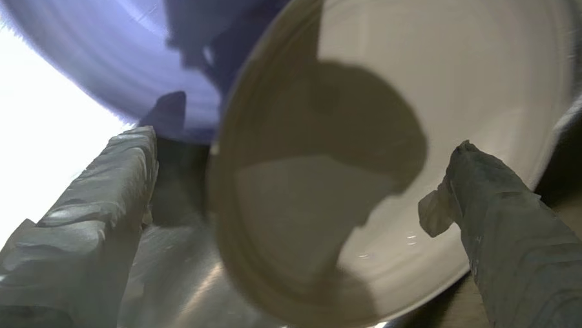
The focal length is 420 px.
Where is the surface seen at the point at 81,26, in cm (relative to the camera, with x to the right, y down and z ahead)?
(-8.4, -5.5, 16.3)

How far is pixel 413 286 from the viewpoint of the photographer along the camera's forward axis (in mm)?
222

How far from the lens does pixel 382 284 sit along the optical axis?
221mm

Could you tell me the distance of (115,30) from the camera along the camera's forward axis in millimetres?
168

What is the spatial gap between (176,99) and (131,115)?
2.0 cm

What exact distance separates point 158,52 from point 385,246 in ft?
0.481

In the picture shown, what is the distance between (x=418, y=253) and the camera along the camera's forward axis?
225 mm

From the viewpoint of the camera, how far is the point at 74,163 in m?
0.183

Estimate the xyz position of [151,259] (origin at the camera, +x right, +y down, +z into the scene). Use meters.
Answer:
(-0.071, 0.048, 0.206)

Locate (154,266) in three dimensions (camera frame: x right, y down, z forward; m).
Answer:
(-0.070, 0.052, 0.207)

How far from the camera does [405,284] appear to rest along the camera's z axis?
22.2 centimetres

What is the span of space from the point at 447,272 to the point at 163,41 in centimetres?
18.2

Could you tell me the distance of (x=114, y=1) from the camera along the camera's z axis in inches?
6.56

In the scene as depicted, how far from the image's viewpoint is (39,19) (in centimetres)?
15.7

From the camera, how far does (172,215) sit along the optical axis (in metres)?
0.207
